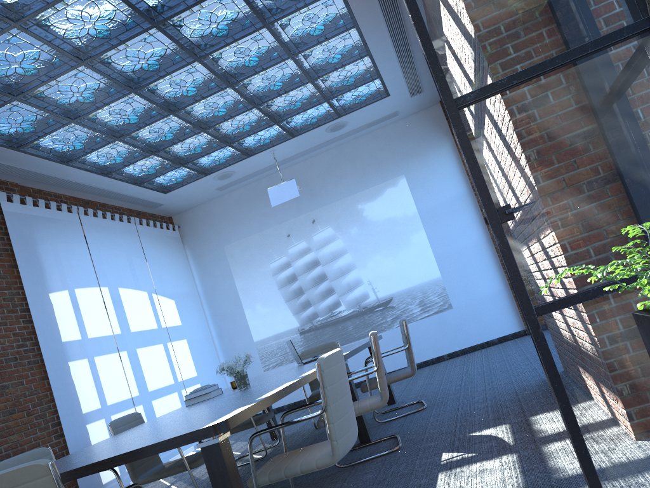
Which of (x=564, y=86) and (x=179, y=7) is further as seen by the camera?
(x=179, y=7)

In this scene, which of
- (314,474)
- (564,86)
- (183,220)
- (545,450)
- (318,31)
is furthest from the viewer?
(183,220)

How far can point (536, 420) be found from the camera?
3.89m

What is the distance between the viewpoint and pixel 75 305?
7.02 metres

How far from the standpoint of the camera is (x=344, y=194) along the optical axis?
9635 millimetres

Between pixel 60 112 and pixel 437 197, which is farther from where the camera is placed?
pixel 437 197

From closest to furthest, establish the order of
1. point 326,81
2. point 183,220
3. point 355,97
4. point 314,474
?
point 314,474 → point 326,81 → point 355,97 → point 183,220

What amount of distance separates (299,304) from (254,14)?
547 centimetres

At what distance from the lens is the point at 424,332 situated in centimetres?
922

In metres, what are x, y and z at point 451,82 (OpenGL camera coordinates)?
(0.49, 0.71, -2.16)

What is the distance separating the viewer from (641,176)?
1979mm

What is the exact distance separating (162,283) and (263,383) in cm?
500

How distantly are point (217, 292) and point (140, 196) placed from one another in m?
2.27

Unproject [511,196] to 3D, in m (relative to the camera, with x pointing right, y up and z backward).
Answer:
(0.69, 0.26, -2.09)

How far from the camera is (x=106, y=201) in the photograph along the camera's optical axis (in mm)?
8572

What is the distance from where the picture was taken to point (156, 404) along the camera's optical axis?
7883mm

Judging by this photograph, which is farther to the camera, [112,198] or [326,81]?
[112,198]

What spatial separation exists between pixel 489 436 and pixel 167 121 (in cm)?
505

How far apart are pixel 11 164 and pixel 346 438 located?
5.37 metres

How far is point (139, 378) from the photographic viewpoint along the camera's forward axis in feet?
25.4

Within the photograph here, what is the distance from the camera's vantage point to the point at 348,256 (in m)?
9.58

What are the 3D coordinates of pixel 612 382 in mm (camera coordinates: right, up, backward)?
(1016, -408, -1984)

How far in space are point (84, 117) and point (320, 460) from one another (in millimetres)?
4675
